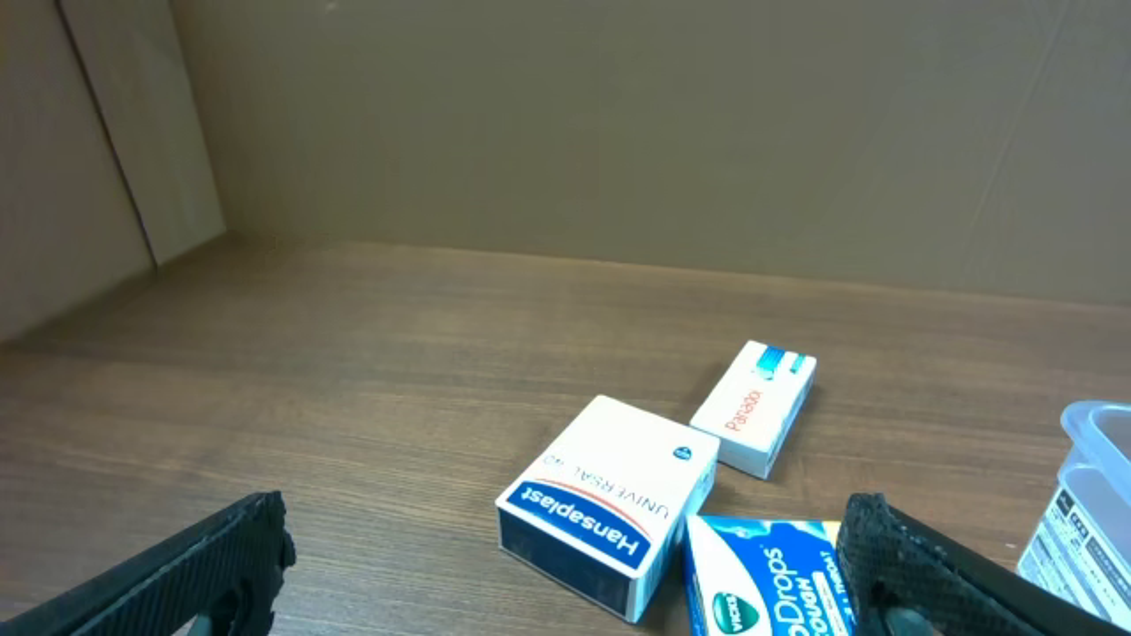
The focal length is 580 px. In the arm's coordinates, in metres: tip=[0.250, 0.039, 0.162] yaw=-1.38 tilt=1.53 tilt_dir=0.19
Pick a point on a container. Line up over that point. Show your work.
Container: at (1078, 550)
Spot straight below the gripper: below the image
Error right in the image ≈ 0.209 m
Error up in the image ≈ 0.090 m
Image right, in the arm's axes = (cos(yaw), sin(yaw)) = (cos(-1.38), sin(-1.38)) = (0.190, -0.982)
Image up, in the arm's axes = (-sin(yaw), cos(yaw)) = (0.982, 0.190)
Move = error right × image right + error up × image up = 0.209 × (0.190, -0.982) + 0.090 × (0.982, 0.190) = (0.128, -0.188) m
Target = tip + move = (0.250, 0.039) + (0.128, -0.188) = (0.378, -0.149) m
Distance to move = √(0.128² + (-0.188)²) = 0.227 m
Lined up before moving (within 0.02 m)? 0.227 ≥ 0.02, so no
